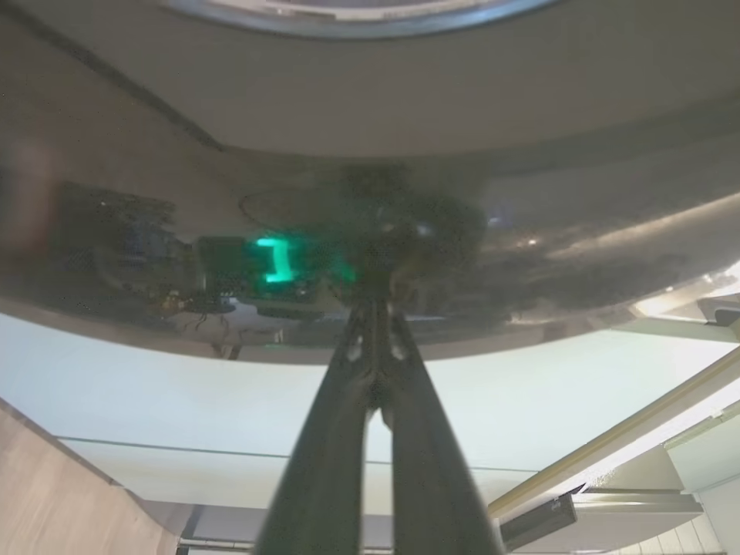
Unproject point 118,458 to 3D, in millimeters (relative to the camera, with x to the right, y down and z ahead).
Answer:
(-447, 321, 683)

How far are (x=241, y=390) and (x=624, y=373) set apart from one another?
1.276ft

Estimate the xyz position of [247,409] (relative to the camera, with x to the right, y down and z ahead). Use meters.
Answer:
(-0.143, 0.155, 0.452)

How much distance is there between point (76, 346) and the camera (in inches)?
14.56

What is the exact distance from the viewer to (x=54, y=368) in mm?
415

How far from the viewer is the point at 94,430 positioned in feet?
1.867

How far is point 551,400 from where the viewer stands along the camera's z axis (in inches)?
15.71

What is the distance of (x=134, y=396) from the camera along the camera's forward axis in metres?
0.453

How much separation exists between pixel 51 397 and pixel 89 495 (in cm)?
62.1

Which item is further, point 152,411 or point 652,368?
point 152,411

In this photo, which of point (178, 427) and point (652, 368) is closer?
point (652, 368)

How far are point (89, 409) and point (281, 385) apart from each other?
30.1cm

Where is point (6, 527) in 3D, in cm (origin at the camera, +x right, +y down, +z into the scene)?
(-62.8, 43.3, 64.4)

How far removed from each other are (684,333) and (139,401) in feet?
1.906

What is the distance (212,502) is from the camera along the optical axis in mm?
914

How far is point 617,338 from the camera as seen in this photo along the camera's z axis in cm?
31.0

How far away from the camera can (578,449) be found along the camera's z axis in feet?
1.738

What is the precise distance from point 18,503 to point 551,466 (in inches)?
36.37

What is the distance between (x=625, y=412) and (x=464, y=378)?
231 millimetres

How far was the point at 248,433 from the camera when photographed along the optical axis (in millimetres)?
522
